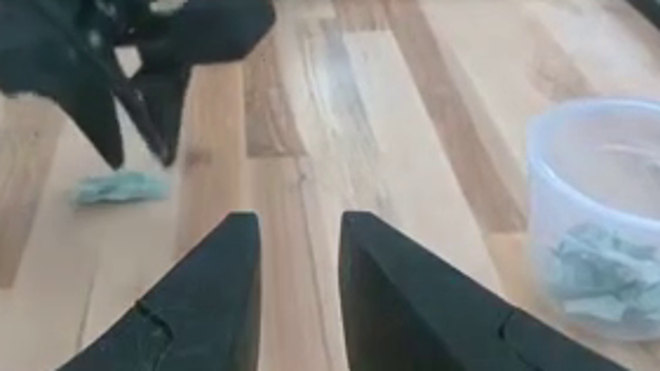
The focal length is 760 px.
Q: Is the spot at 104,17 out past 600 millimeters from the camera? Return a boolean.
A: false
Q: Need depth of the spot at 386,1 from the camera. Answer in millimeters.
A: Looks like 732 millimeters.
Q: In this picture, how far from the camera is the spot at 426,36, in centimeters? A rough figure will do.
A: The camera is 67 centimeters from the spot at 426,36.
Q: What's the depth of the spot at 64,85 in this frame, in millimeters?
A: It's 368 millimeters away.
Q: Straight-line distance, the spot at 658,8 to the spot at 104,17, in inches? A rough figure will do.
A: Around 21 inches, point to point.
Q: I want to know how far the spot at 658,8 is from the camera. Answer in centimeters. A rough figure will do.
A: The depth is 71 centimeters.
